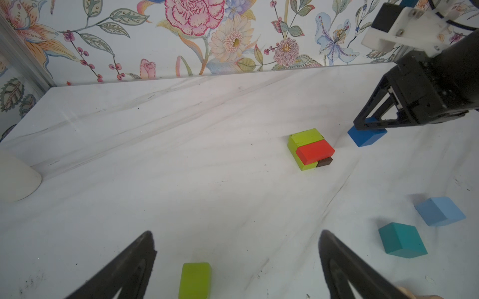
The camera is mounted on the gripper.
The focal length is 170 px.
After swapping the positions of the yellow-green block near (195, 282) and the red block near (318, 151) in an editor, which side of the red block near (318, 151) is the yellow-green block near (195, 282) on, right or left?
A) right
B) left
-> A)
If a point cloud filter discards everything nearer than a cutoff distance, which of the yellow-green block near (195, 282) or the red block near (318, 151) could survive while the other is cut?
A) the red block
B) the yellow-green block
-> A)
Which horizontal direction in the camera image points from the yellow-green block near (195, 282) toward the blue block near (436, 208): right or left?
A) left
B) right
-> B)
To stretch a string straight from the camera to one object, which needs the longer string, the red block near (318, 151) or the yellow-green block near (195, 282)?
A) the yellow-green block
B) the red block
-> B)
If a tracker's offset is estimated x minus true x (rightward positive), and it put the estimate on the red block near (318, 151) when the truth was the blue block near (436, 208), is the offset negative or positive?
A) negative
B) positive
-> A)
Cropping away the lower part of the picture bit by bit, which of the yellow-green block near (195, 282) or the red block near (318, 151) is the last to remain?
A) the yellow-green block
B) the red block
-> B)
